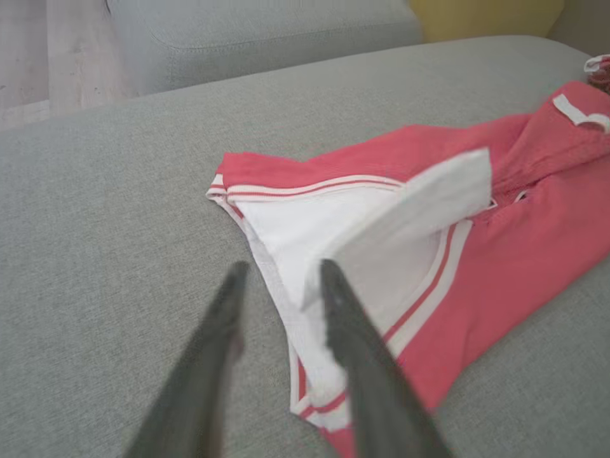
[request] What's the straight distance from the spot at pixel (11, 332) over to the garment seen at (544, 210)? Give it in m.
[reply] 0.355 m
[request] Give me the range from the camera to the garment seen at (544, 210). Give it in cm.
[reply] 23.5 cm
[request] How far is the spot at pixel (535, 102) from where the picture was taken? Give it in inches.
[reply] 14.1 in
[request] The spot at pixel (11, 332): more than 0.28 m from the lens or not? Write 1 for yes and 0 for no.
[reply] 0
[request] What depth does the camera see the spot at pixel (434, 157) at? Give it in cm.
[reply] 23.6 cm
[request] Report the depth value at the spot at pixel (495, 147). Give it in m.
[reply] 0.259 m
